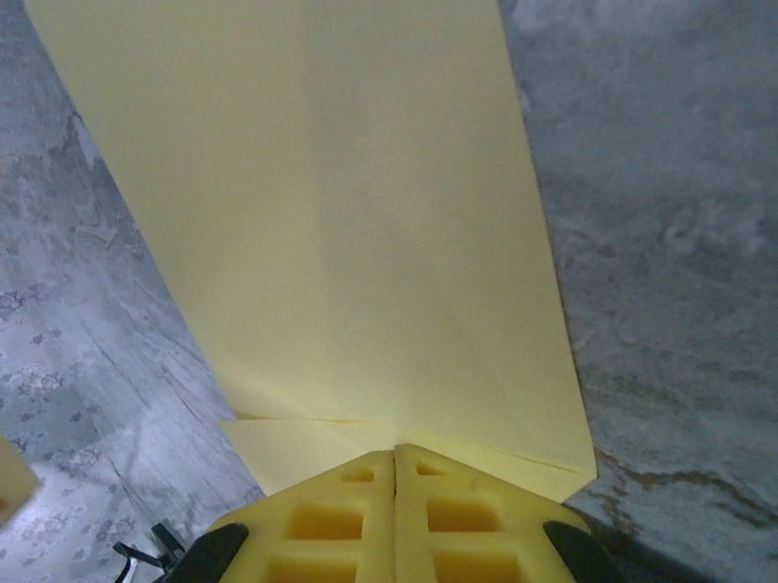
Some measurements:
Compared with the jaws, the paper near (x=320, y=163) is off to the left.
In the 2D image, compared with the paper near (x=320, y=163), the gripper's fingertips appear lower.
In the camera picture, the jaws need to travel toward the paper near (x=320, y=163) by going up.
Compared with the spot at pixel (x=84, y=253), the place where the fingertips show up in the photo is lower.
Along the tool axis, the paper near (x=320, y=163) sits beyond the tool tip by 9 millimetres.
